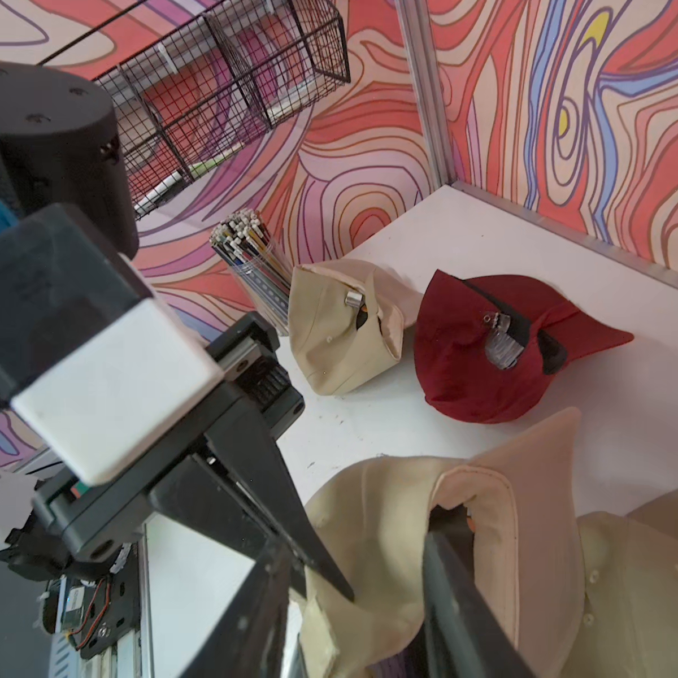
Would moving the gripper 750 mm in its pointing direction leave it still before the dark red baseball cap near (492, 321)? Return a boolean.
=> false
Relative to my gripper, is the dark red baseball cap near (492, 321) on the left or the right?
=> right
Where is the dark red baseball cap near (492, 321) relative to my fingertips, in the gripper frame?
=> right: 160 mm; down: 102 mm; forward: 364 mm
